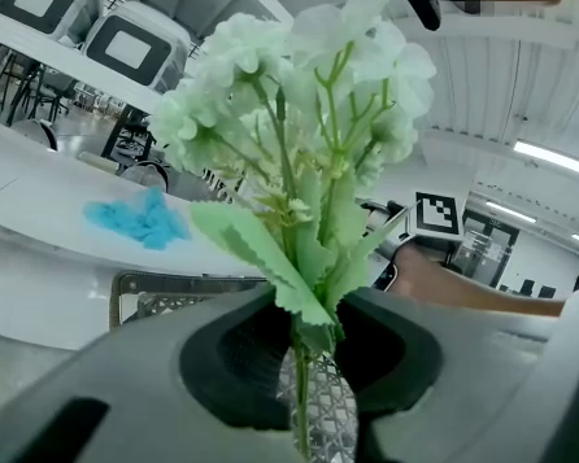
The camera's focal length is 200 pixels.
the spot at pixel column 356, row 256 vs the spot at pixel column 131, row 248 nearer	the spot at pixel column 356, row 256
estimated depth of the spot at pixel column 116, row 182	707 millimeters
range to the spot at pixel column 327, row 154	84 millimeters
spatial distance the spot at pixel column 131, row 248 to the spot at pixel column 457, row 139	3879 millimeters
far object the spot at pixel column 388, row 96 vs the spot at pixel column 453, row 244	the spot at pixel column 453, row 244
